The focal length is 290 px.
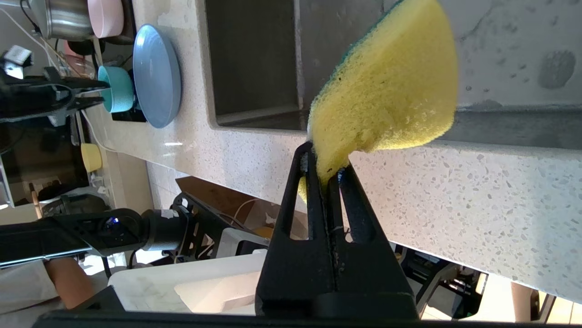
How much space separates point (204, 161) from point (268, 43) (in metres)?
0.262

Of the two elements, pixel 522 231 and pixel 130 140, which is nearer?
pixel 522 231

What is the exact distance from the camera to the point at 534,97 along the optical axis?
0.350 m

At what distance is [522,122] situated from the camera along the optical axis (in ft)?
0.979

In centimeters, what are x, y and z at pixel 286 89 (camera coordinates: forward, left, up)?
(62.3, 1.2, 15.3)

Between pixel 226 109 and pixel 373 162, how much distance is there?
328 millimetres

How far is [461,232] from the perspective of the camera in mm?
241

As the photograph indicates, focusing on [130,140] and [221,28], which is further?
[130,140]

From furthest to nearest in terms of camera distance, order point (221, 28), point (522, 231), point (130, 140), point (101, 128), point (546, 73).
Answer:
point (101, 128) → point (130, 140) → point (221, 28) → point (546, 73) → point (522, 231)

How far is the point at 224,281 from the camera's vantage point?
1.212ft

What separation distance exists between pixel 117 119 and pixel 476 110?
928 millimetres

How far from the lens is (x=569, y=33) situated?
1.057 feet

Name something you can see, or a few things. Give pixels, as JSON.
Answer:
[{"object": "yellow sponge", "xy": [391, 90]}]

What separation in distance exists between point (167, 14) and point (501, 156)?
57.8cm

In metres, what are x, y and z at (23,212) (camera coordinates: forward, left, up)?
(1.150, 1.060, -0.197)

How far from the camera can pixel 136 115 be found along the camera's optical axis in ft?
2.529

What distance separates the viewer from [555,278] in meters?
0.201

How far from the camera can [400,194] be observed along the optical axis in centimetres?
27.4
